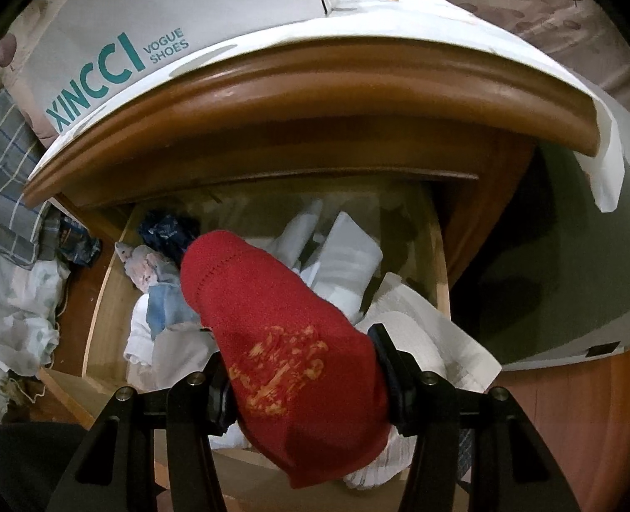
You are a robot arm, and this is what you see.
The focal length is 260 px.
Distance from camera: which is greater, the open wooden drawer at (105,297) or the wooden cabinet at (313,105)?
My answer is the open wooden drawer.

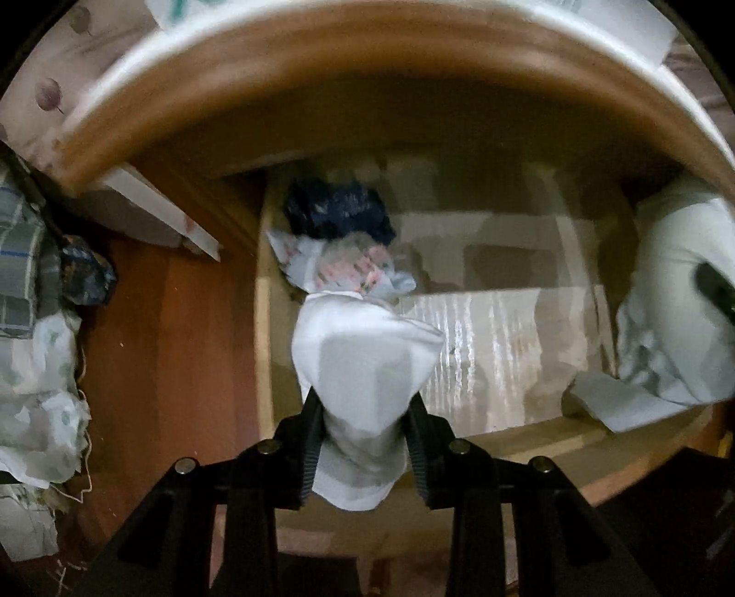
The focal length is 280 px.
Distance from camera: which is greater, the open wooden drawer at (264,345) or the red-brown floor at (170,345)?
My answer is the red-brown floor.

